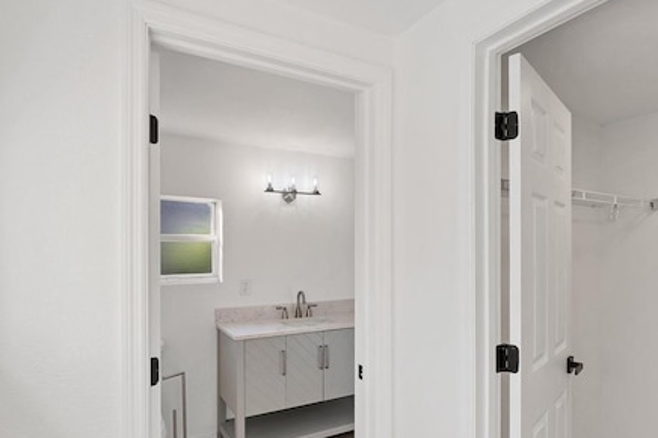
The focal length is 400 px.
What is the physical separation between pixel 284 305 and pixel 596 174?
8.42 feet

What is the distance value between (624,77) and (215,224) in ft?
9.36

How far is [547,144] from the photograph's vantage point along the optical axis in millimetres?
1483

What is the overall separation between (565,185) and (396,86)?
2.72 feet

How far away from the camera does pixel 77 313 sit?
112cm

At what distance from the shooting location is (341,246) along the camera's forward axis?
150 inches

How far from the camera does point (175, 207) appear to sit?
3.20m

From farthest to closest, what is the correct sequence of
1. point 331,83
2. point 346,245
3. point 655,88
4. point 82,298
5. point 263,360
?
point 346,245
point 263,360
point 655,88
point 331,83
point 82,298

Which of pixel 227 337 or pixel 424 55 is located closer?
pixel 424 55

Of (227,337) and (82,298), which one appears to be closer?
(82,298)

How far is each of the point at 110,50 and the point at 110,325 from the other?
767 millimetres

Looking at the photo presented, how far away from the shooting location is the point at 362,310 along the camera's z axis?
166cm

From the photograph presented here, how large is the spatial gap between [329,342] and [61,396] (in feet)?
6.89

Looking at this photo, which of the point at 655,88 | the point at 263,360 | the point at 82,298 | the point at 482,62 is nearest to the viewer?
the point at 82,298

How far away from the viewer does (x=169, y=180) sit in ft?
10.4

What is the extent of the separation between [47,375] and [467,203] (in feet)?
4.24

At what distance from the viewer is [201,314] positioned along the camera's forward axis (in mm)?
3140

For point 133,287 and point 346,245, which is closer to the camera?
point 133,287

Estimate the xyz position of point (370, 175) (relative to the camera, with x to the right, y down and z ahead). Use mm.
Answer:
(178, -172, 1673)

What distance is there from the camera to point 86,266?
1142 millimetres

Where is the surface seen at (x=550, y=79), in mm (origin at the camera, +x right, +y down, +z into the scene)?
(1121, -697, 2006)

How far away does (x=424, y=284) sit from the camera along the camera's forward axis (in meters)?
1.48

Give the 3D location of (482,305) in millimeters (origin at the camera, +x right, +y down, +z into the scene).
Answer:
(504, 286, 1268)
